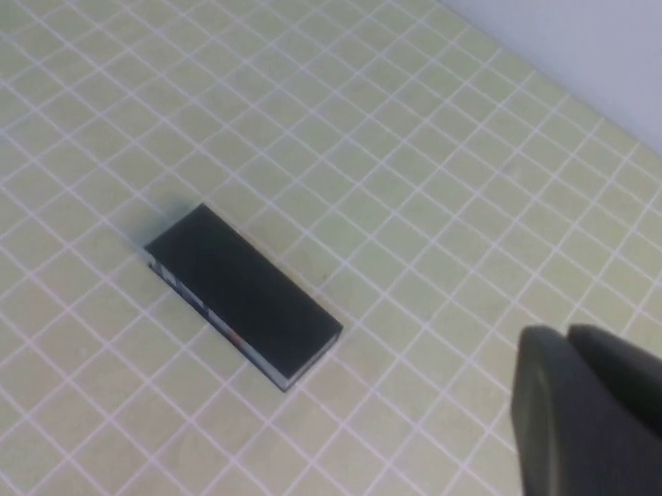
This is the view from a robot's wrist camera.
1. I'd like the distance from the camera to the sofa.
No sofa in view, so I can't say.
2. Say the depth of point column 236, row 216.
~24.1 inches
